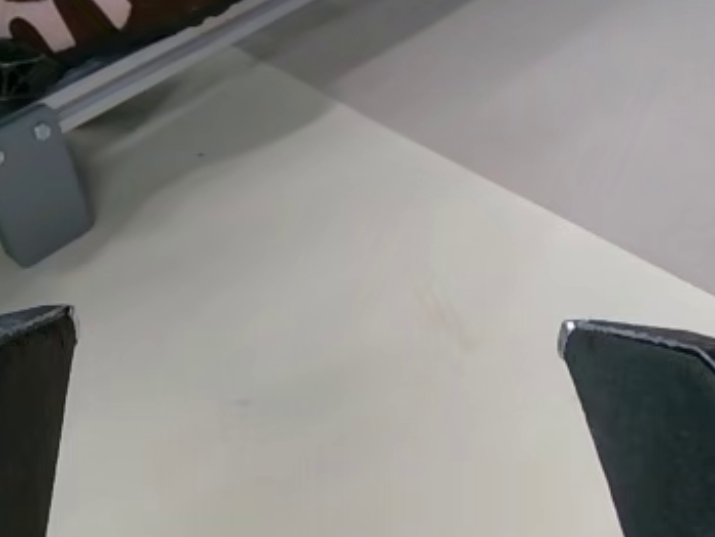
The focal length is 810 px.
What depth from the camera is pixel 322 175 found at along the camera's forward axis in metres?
0.413

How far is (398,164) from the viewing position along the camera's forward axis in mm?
414

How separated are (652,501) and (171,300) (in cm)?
28.9

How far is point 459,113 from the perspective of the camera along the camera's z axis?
1.468 ft

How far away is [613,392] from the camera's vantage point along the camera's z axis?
0.318 ft

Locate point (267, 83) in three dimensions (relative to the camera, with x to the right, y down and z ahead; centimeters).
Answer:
(-5.4, -11.1, 48.5)

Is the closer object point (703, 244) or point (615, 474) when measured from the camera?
point (615, 474)

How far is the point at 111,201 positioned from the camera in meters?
0.410

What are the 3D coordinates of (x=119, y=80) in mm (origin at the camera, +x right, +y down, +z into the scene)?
(-113, -89, 378)

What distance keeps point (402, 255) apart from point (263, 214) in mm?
75

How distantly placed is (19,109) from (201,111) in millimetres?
135

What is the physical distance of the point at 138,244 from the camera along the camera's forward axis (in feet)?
1.257

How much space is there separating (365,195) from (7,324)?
0.321m

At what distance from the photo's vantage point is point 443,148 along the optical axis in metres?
0.424

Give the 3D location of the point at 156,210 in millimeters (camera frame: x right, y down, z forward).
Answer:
(-101, -30, 403)

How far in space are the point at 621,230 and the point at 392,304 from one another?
107 millimetres

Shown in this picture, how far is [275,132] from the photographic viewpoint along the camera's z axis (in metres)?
0.446

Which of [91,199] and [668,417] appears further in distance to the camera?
[91,199]

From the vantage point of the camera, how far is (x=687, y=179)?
0.389 meters

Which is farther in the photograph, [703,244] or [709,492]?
[703,244]

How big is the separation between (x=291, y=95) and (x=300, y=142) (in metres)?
0.049
